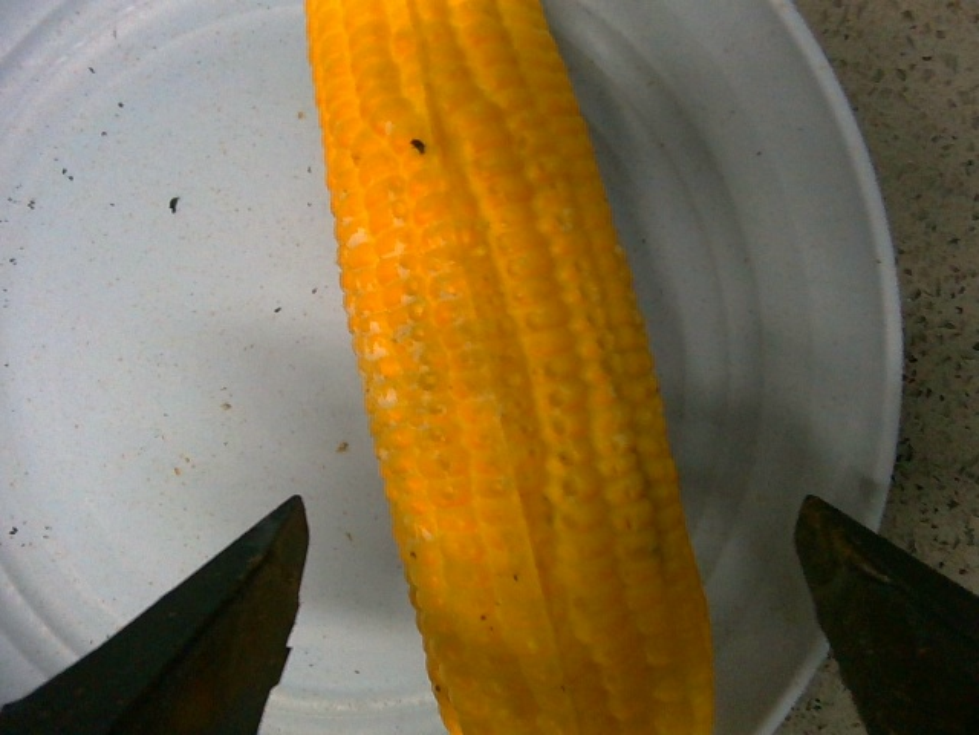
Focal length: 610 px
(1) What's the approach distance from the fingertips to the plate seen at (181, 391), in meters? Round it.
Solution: 0.04 meters
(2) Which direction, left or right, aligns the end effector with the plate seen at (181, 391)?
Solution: left
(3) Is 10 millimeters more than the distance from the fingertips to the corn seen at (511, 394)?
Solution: no
